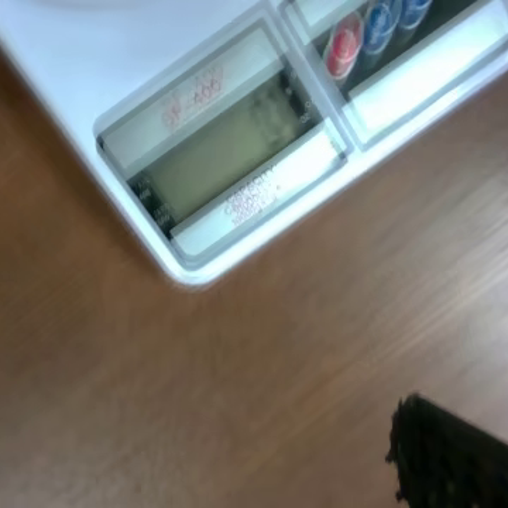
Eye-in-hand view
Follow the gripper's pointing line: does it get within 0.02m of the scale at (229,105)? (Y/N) N
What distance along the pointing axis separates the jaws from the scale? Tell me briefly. Something like 0.088m.
